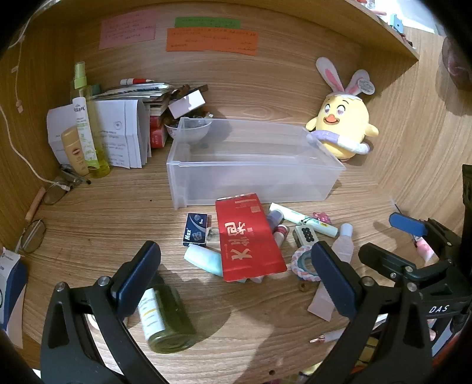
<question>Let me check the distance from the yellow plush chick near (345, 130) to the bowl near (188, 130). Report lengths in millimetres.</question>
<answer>About 347mm</answer>
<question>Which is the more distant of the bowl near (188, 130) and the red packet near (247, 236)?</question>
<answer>The bowl</answer>
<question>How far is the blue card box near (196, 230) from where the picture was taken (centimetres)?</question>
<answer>About 21.5cm</answer>
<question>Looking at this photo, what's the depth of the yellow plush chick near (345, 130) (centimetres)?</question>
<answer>About 34.8cm</answer>
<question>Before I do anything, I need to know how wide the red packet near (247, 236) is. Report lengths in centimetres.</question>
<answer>About 5.5cm</answer>
